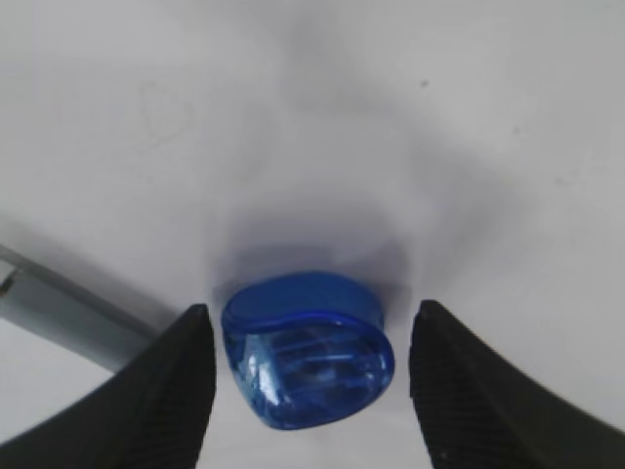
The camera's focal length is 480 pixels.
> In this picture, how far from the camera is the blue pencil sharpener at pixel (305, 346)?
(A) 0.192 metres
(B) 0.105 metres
(B) 0.105 metres
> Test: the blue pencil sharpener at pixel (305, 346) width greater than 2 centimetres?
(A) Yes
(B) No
(A) Yes
